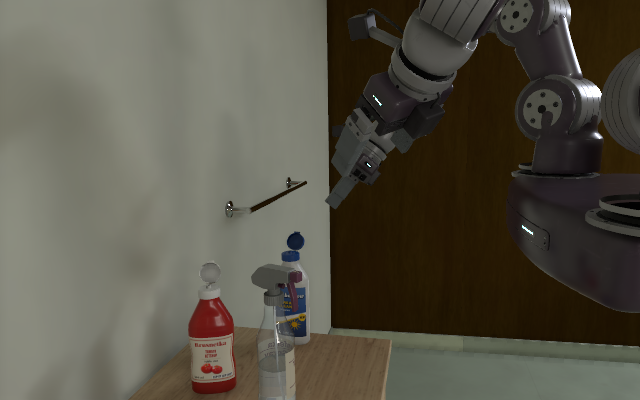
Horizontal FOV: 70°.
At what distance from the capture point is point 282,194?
1515mm

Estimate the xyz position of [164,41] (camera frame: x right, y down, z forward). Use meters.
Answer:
(-0.321, -0.328, 0.950)

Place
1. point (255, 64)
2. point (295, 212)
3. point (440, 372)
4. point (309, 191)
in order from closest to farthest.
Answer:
point (255, 64)
point (295, 212)
point (309, 191)
point (440, 372)

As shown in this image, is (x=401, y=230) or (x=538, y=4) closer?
(x=538, y=4)

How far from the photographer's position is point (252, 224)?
4.788 ft

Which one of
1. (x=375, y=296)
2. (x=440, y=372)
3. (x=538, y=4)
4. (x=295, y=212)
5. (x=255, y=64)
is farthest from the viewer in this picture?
(x=375, y=296)

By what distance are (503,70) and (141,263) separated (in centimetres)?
211.4

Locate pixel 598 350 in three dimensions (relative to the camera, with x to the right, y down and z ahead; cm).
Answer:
(151.6, 81.9, 250.3)

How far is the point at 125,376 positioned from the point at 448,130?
6.714 feet

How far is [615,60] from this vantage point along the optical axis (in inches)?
89.35

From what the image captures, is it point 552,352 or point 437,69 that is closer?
point 437,69

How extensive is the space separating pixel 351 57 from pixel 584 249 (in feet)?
7.28

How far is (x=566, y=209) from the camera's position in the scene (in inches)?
18.37

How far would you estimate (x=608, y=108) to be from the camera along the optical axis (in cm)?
41.0

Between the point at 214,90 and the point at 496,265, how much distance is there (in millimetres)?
1948

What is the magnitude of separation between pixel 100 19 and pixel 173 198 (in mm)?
380

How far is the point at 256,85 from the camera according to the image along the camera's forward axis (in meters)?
1.47

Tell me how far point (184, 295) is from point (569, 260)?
833mm

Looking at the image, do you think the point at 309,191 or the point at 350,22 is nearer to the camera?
the point at 350,22

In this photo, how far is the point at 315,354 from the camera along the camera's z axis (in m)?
0.98

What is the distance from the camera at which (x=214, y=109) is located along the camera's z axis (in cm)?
118.1

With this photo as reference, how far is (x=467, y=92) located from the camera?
2413 millimetres

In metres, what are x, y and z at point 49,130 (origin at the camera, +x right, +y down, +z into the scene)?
(-0.391, -0.100, 0.664)
